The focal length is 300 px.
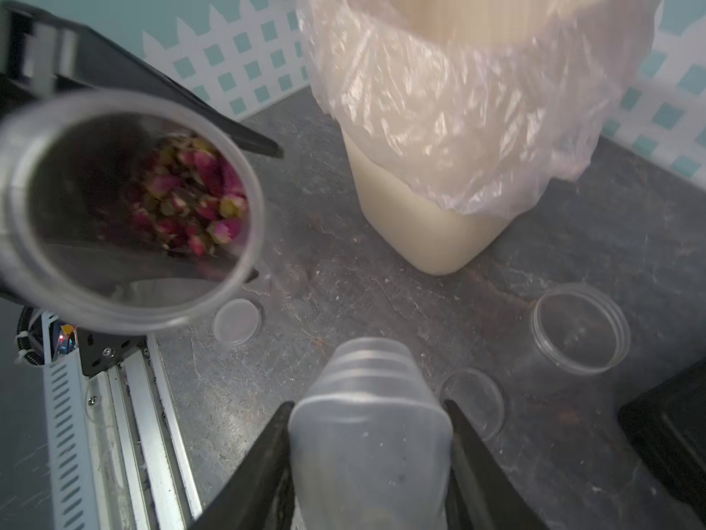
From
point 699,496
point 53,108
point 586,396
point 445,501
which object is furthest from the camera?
point 586,396

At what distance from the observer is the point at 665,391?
24.1 cm

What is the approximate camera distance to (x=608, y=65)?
0.545ft

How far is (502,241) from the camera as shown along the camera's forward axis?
0.389 m

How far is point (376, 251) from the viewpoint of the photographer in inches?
16.14

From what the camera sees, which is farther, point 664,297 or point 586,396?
point 664,297

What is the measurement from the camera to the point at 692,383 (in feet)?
0.762

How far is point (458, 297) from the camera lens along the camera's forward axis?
36.2 centimetres

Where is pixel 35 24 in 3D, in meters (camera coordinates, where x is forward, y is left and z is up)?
(0.117, 0.119, 0.084)

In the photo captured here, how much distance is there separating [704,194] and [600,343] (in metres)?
0.371

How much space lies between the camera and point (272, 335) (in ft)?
1.229

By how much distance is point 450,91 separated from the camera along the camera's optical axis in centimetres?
15.2

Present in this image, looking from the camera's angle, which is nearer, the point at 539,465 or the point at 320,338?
the point at 539,465

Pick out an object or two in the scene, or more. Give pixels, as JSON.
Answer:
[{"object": "clear lid", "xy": [473, 404]}]

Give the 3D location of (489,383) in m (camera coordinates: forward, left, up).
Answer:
(0.311, -0.146, -0.117)

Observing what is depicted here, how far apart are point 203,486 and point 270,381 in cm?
10.5

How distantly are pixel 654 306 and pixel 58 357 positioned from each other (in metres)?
0.728

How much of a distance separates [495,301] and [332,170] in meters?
0.318
